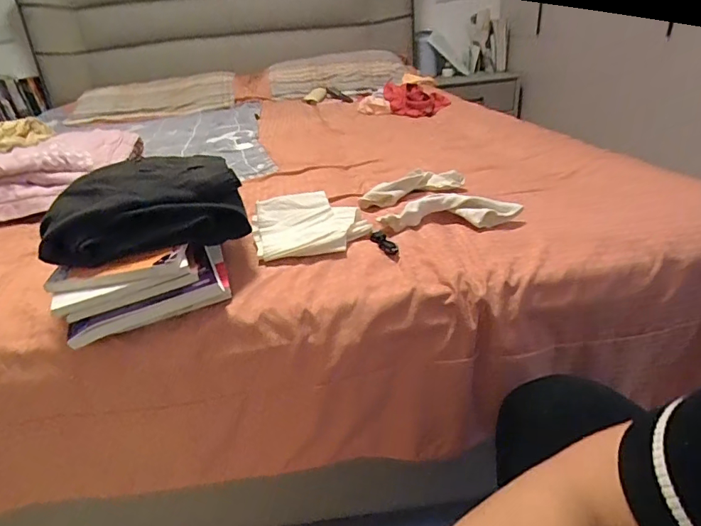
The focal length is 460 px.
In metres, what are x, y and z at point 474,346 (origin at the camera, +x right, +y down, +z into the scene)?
(0.148, 0.100, 0.565)

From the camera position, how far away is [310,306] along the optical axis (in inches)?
21.46

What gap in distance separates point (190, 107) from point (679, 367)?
86.60 inches

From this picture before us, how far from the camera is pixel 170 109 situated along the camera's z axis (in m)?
2.175

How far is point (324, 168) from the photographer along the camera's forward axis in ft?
3.147

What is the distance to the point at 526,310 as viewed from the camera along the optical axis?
0.564 meters

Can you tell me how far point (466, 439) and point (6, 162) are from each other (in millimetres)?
936

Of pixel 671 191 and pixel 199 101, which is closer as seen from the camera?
pixel 671 191

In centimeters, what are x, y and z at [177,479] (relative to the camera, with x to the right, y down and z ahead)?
(-22.6, 28.2, 58.8)

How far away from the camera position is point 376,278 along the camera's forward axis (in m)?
0.564

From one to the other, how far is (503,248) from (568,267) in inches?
3.06

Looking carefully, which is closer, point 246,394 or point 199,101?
point 246,394

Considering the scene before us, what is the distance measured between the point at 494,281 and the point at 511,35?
4.493ft

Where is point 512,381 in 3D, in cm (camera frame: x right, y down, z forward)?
(20.2, 14.8, 59.3)

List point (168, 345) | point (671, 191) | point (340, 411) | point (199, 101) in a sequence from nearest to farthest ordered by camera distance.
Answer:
1. point (168, 345)
2. point (340, 411)
3. point (671, 191)
4. point (199, 101)

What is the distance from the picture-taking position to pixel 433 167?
114.7 cm

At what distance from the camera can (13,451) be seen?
0.543 meters

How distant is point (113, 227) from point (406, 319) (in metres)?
0.351

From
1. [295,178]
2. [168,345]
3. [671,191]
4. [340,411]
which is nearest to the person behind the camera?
[168,345]

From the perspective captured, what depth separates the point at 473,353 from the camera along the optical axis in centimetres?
56.9

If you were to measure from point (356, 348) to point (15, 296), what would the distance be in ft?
1.439

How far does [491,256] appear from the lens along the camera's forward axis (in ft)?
1.949

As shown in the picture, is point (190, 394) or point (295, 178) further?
point (295, 178)
